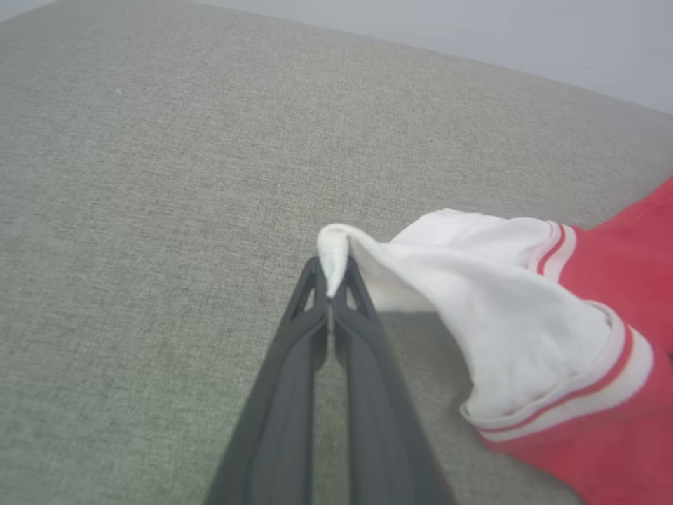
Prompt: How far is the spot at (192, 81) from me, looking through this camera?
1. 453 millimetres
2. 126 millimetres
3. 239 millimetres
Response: 3.

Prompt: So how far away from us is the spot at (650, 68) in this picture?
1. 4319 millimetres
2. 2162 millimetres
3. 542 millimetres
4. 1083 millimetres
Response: 3.

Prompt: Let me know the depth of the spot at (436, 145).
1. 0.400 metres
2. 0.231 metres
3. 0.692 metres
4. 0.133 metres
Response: 2.

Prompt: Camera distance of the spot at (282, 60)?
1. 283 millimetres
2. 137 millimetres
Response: 1.

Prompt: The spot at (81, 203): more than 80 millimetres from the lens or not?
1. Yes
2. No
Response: 1.

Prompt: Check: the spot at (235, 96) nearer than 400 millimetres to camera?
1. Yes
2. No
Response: 1.

